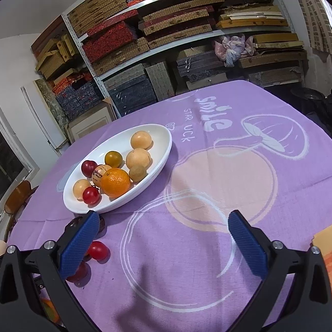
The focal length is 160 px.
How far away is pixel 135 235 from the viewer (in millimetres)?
187

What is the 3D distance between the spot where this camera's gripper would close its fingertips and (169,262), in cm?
6.7

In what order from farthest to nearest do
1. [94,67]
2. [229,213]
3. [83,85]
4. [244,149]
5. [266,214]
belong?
[83,85] > [94,67] > [244,149] > [229,213] > [266,214]

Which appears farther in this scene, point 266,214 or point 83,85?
point 83,85

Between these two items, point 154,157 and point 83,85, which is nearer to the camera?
point 154,157

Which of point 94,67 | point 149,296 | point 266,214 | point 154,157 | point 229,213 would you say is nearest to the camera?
point 149,296

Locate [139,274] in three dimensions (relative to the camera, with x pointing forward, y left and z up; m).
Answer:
(0.143, 0.029, -0.121)

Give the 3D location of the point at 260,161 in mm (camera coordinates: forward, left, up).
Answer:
(201, -139, 8)

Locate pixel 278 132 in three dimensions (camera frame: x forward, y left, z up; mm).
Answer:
(227, -205, 61)

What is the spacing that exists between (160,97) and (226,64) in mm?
642

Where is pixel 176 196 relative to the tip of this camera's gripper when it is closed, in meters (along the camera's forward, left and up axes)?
(0.086, -0.015, -0.004)

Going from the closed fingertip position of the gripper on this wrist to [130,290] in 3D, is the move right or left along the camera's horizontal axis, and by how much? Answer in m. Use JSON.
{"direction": "left", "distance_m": 0.038}

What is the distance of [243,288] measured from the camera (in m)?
0.095

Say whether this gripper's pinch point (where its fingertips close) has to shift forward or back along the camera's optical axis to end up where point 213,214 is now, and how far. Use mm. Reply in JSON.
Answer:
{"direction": "forward", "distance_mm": 42}

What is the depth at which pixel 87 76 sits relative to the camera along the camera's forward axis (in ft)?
4.323

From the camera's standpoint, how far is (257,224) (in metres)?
0.139

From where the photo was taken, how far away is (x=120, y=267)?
157 mm

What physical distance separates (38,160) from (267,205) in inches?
65.32

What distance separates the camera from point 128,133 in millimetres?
391

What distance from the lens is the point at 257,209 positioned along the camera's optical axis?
15.1cm

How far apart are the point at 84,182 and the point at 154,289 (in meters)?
0.236

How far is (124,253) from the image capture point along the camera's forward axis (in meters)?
0.170

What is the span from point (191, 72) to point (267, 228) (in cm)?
127.6

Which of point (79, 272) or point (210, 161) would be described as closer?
point (79, 272)

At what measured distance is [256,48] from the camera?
807mm

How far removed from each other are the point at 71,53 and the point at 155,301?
5.939 ft

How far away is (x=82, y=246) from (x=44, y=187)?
58.5 centimetres
